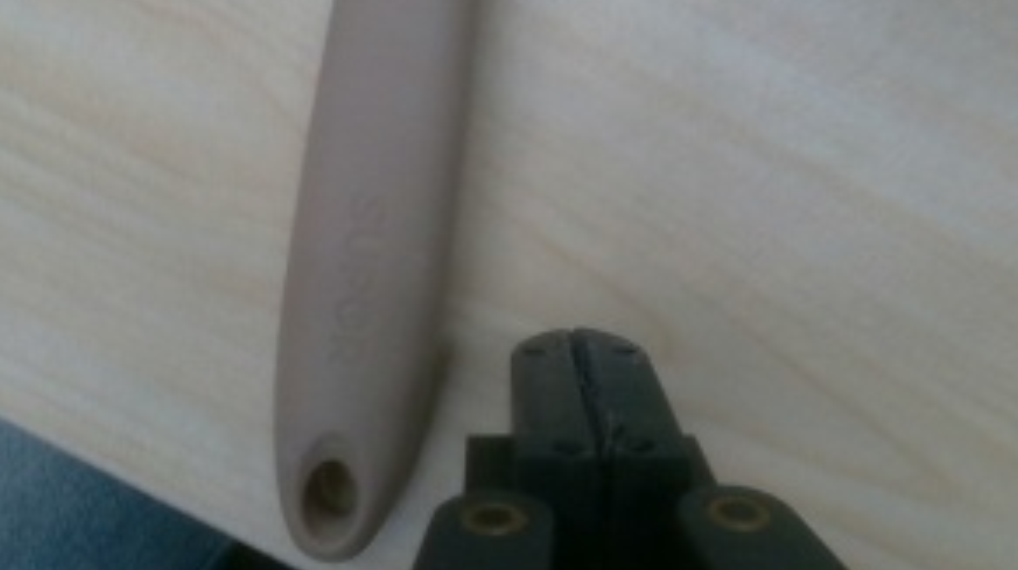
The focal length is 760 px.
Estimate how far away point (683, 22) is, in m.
0.120
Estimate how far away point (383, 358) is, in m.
0.125
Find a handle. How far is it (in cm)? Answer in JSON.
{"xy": [365, 236], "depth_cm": 12.1}
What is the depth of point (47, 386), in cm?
13.7
